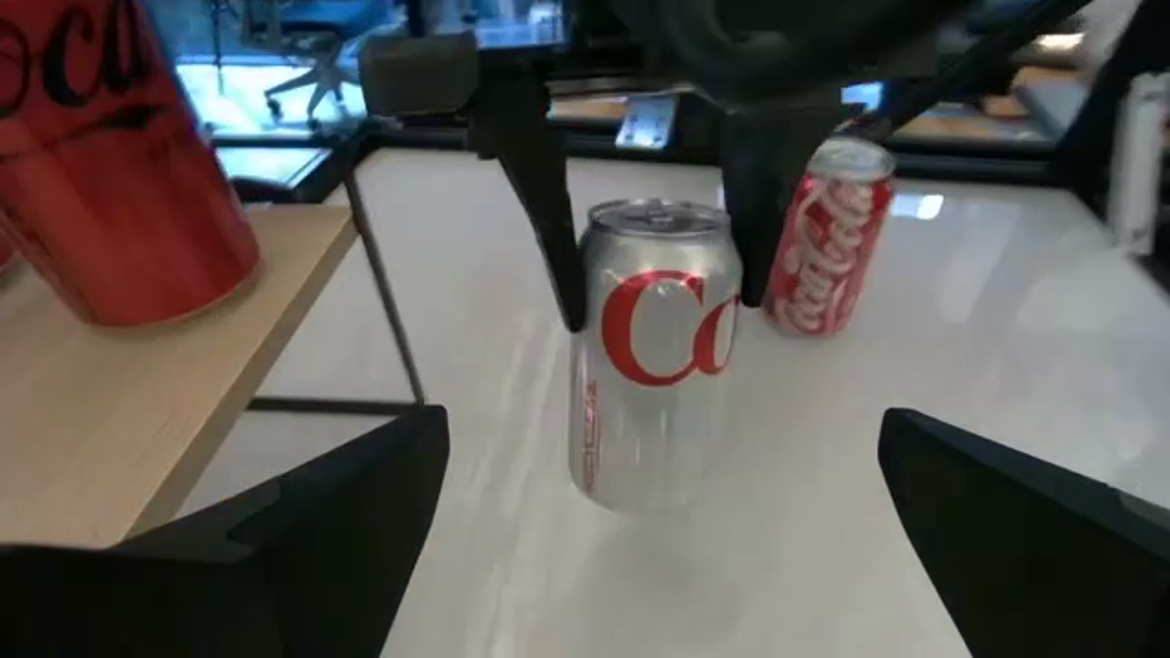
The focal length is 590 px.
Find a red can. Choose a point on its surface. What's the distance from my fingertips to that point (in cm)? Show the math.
Where the fingertips would meet: at (645, 438), depth ~ 11.0 cm
Red can: at (832, 238), depth ~ 35.6 cm
Forward = object depth - fingertip depth = 35.6 - 11.0 = 24.6 cm
Right of the fingertips ~ 13.6 cm
Down from the fingertips ~ -7.7 cm
Total distance = sqrt(forward**2 + right**2 + down**2) = sqrt(24.6**2 + 13.6**2 + (-7.7)**2) = 29.1 cm
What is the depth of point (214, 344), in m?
0.200
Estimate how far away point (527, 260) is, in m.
0.492
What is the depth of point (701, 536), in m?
0.304
